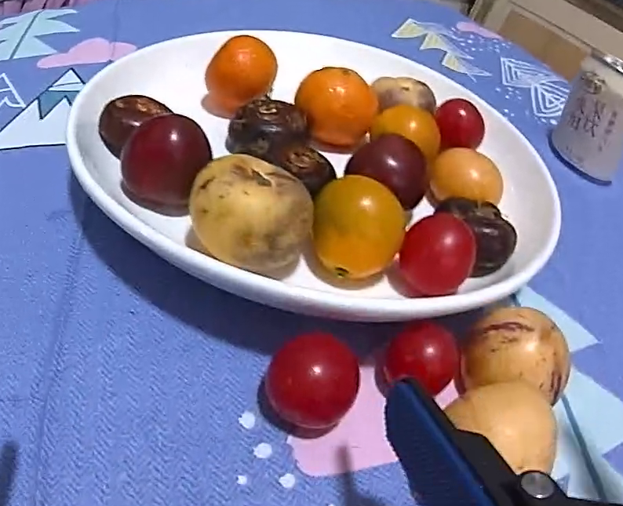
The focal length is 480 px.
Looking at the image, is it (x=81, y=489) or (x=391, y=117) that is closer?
(x=81, y=489)

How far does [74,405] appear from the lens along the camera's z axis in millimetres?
139

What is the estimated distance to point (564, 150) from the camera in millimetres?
342

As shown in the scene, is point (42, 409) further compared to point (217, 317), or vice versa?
point (217, 317)

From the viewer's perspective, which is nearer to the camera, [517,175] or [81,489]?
[81,489]

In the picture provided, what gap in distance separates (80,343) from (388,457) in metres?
0.12

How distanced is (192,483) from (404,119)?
0.19 m

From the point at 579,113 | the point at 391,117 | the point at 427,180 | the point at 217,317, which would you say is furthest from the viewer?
the point at 579,113

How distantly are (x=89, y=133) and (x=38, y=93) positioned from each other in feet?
0.39

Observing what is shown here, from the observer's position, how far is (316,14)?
47.1 cm

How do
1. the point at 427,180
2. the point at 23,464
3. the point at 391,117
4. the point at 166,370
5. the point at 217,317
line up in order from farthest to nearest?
1. the point at 391,117
2. the point at 427,180
3. the point at 217,317
4. the point at 166,370
5. the point at 23,464

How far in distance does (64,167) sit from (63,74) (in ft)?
0.40

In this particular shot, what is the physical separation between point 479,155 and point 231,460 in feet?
0.61

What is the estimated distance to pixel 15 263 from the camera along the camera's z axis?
0.575 feet

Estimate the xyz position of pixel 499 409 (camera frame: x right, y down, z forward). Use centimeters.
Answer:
(5.8, 4.5, 13.2)

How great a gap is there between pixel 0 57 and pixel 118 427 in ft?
1.11

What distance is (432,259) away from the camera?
0.18 m

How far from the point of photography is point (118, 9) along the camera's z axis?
404 millimetres

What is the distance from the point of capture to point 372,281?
19.3 cm

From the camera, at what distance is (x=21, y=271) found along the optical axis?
0.568ft

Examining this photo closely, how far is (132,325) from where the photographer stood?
16.8 centimetres

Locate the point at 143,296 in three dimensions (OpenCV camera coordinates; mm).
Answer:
(-65, 17, 178)

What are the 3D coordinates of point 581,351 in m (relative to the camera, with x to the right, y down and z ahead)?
(0.134, 0.046, 0.205)
